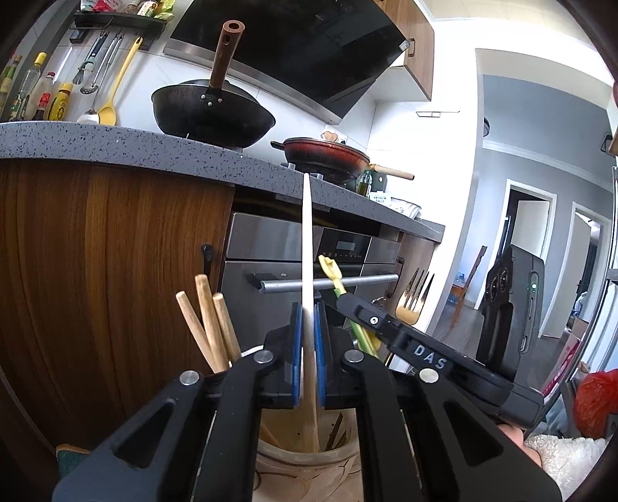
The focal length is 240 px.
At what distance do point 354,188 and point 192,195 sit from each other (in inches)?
37.06

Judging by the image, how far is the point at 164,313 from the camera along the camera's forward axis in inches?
12.20

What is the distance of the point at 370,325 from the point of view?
0.167 meters

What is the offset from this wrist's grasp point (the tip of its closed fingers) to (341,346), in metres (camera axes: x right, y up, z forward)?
(0.014, -0.001, -0.044)

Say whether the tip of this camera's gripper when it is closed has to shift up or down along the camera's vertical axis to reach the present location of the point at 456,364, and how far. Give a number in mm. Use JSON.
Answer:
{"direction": "down", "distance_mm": 22}

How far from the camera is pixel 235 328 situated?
1.346 ft

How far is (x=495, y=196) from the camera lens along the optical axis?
265.4 centimetres

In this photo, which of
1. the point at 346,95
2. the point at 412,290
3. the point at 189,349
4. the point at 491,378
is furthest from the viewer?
the point at 346,95

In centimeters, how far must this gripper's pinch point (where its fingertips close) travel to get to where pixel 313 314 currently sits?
1.1

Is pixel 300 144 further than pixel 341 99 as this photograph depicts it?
No

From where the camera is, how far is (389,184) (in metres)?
1.247

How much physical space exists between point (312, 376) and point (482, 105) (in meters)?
1.569

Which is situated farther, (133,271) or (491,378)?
(133,271)

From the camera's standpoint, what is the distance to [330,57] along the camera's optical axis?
75.0 cm

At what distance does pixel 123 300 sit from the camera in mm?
259

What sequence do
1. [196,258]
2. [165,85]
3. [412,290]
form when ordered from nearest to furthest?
[412,290]
[196,258]
[165,85]

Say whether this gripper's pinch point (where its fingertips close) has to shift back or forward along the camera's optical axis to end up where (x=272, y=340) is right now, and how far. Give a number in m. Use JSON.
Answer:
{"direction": "back", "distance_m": 0.039}

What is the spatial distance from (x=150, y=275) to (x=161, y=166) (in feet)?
0.494

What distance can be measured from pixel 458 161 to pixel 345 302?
116.1 cm

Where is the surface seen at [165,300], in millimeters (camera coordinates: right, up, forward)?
(-209, -70, 307)

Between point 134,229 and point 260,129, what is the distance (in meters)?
0.440

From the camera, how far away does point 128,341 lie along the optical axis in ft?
0.899

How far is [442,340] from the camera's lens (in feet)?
5.613

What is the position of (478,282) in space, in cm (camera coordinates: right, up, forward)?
(259.9, -43.7, 288.6)

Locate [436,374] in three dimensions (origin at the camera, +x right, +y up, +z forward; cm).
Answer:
(4.3, -4.0, 6.3)

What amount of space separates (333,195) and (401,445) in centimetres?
42.3

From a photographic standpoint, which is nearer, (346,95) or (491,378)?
(491,378)
